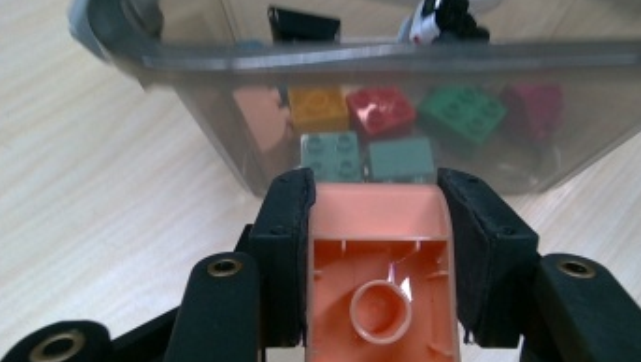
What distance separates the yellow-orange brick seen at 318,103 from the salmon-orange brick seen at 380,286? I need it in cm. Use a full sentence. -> The vector from the yellow-orange brick seen at 318,103 to the salmon-orange brick seen at 380,286 has a length of 7.6 cm.
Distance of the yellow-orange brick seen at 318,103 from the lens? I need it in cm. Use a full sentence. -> The yellow-orange brick seen at 318,103 has a depth from the camera of 14.3 cm.
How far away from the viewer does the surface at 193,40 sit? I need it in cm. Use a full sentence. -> Relative to the camera, the surface at 193,40 sits at a depth of 18.9 cm.
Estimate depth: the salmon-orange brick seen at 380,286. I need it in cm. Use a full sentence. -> Relative to the camera, the salmon-orange brick seen at 380,286 sits at a depth of 8.8 cm.
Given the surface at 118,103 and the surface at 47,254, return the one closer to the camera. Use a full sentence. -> Looking at the surface at 118,103 and the surface at 47,254, what sits nearer the lens is the surface at 47,254.
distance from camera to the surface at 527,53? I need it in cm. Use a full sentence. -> From the lens, the surface at 527,53 is about 11.4 cm away.
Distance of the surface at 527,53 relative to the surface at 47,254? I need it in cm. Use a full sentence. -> The surface at 47,254 and the surface at 527,53 are 25.2 cm apart.
